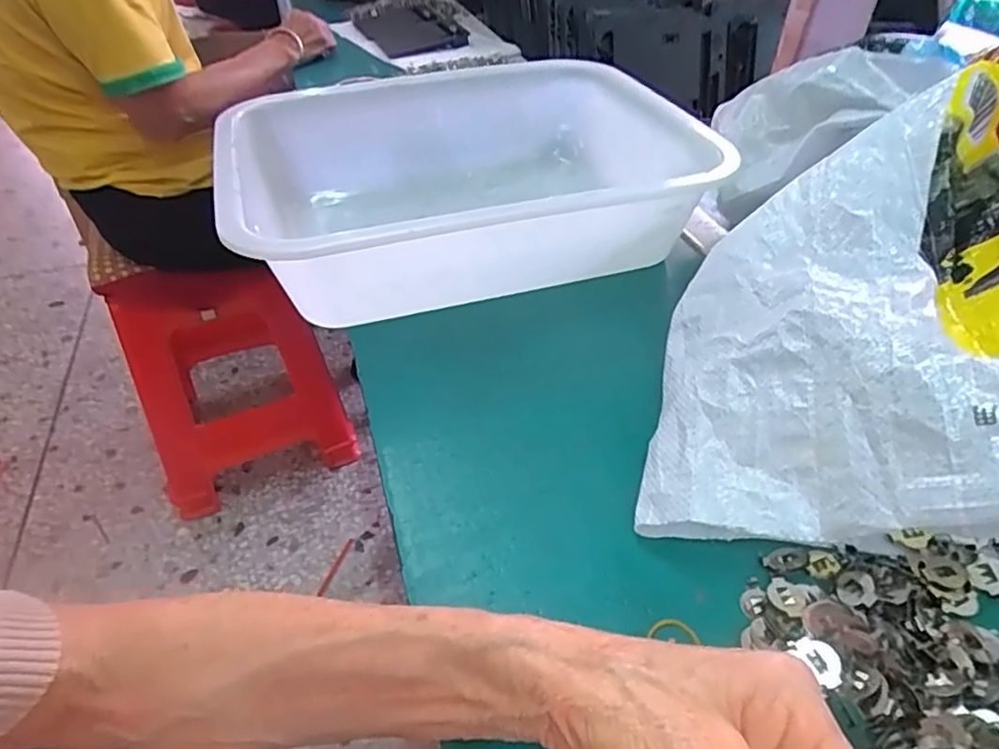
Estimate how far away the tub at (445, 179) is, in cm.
53.8
